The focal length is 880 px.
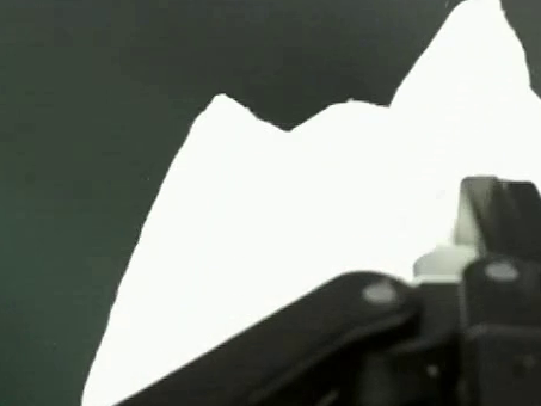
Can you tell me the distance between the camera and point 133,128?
355 millimetres

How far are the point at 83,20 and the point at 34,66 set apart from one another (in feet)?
0.102

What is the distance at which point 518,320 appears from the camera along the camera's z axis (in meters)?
0.114

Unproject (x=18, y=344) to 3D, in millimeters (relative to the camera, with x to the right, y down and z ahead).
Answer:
(-117, 66, 429)

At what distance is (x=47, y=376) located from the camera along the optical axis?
0.434m

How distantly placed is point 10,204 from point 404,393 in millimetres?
298

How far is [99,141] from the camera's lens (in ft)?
1.191

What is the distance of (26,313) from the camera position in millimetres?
419

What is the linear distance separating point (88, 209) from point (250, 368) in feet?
0.936

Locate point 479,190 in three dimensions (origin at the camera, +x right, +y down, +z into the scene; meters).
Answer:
(0.038, -0.002, 0.158)

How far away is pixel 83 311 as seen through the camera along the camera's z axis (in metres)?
0.407

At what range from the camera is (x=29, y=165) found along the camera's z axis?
0.379 metres

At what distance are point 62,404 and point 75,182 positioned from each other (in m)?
0.124

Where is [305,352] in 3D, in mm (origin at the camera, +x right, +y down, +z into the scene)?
(4, 18, 108)

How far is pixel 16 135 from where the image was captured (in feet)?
1.227

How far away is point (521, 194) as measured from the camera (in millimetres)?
156

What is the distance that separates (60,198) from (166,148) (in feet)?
0.190

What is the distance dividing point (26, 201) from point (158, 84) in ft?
0.289
